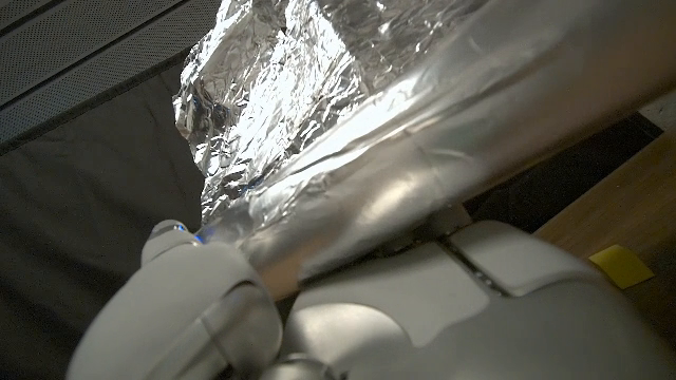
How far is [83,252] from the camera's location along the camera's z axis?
52.4 centimetres

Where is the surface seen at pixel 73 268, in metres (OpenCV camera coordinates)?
(-0.571, 0.147, 0.518)

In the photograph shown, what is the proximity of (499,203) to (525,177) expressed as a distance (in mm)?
83

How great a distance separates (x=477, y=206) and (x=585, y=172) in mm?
250

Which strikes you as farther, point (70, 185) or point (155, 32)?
point (155, 32)

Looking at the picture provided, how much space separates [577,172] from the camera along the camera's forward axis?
514 millimetres

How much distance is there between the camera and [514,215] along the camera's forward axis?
1.629 feet

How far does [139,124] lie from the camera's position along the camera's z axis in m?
0.598

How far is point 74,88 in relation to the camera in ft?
3.608

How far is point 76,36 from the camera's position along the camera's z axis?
1.110 m

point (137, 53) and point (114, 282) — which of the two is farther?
point (137, 53)

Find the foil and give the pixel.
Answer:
(349, 137)

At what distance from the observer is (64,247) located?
0.527m

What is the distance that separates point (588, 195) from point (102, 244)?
101.7cm

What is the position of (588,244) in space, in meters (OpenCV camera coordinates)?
(0.347, 0.060, 0.319)

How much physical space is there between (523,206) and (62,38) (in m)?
1.905

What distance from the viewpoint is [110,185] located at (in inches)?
21.95

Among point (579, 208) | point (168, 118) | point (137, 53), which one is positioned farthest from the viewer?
point (137, 53)
